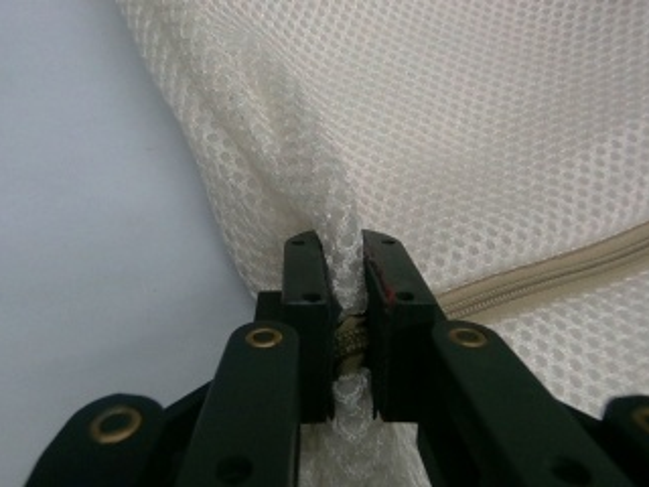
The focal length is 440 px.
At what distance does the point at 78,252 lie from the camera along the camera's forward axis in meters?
0.116

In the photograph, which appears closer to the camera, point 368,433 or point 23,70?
point 368,433

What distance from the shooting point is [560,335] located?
132 mm

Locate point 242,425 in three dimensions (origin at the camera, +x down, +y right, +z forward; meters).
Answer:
(0.023, -0.010, 0.054)

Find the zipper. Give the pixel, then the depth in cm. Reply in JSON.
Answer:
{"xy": [597, 252], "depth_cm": 14.5}

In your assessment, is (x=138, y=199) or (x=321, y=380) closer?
(x=321, y=380)

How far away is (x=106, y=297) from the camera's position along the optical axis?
113mm

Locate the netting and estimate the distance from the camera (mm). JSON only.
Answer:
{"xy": [343, 252], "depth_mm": 98}

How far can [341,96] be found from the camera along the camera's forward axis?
0.536 ft

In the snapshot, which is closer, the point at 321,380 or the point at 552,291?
the point at 321,380

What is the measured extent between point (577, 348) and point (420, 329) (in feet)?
0.251

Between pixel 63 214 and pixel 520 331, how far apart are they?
5.31 inches

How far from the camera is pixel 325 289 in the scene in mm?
82

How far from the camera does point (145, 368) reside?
111 millimetres

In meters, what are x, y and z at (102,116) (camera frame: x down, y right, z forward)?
(-0.040, -0.070, 0.134)

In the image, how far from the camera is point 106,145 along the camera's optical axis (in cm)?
13.1

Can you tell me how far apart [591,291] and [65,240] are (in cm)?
15.7

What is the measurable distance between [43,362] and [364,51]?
14.9 centimetres

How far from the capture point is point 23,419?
0.101m
